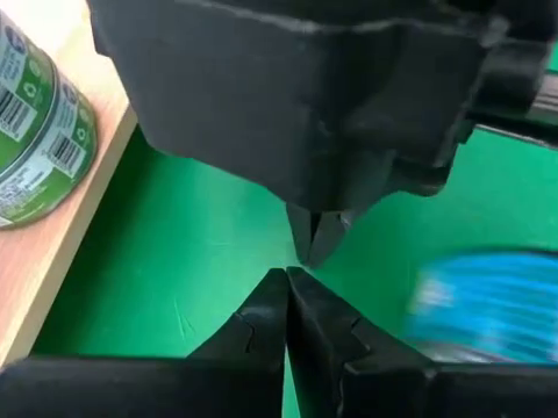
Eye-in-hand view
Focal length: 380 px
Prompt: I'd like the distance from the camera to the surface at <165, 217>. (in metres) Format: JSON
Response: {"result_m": 0.209}

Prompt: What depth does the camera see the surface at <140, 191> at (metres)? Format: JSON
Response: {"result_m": 0.218}

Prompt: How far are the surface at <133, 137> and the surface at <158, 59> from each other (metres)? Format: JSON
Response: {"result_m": 0.194}

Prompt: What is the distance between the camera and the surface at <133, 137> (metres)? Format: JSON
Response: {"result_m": 0.233}

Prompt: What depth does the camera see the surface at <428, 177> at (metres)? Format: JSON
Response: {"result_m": 0.100}

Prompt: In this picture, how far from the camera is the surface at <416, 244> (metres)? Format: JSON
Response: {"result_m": 0.181}

